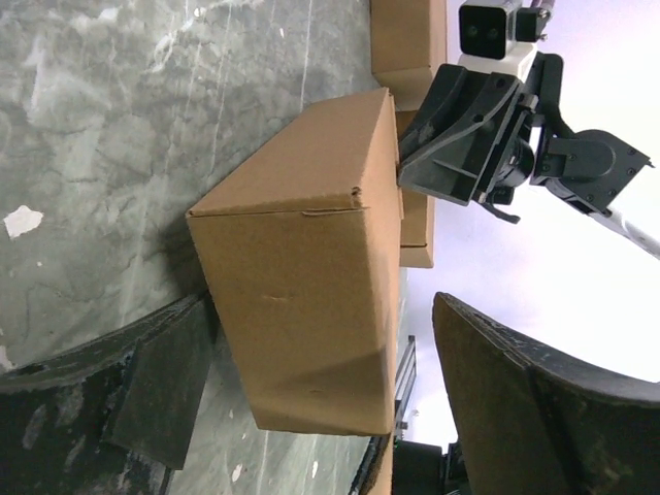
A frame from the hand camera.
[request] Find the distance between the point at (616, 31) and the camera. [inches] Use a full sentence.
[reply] The point at (616, 31) sits 22.4 in from the camera.
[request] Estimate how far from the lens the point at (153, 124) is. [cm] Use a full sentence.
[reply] The distance from the camera to the point at (153, 124) is 13.3 cm.
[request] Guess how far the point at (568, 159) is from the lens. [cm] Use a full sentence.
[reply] Seen from the camera, the point at (568, 159) lies at a depth of 35.8 cm.
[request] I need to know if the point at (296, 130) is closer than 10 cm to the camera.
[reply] nope
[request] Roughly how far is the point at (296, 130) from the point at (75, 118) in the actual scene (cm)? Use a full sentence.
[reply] distance from the point at (296, 130) to the point at (75, 118) is roughly 10.5 cm
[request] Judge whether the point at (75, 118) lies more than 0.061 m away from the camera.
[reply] yep
